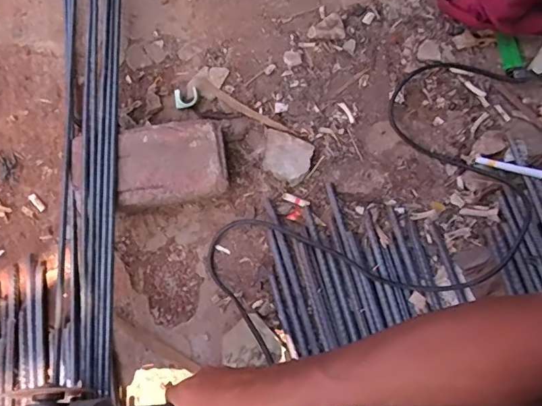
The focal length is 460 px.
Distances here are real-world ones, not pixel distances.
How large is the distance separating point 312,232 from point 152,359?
25.2 cm

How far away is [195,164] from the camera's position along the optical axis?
0.565 m

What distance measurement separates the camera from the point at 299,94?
0.639 meters

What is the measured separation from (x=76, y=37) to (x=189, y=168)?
0.812 feet

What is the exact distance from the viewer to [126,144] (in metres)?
0.568

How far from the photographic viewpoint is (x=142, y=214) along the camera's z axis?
61.3 centimetres

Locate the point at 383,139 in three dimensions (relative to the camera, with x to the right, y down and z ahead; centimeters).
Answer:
(15.3, -8.8, 62.5)

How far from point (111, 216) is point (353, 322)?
1.060 feet

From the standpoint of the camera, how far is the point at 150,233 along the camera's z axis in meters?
0.609

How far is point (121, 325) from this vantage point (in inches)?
22.70

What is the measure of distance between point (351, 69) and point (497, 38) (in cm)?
20.5

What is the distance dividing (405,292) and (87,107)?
45.9 centimetres

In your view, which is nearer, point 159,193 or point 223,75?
point 159,193

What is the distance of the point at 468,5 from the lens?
1.996 feet

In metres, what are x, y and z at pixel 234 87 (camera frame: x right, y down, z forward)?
(-0.052, -0.165, 0.643)

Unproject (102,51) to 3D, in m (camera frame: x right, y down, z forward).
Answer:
(-0.218, -0.197, 0.584)

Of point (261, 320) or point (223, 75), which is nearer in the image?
point (261, 320)

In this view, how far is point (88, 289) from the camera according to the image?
1.750ft

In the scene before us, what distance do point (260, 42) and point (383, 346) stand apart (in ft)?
1.550

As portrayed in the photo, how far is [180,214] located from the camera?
614mm
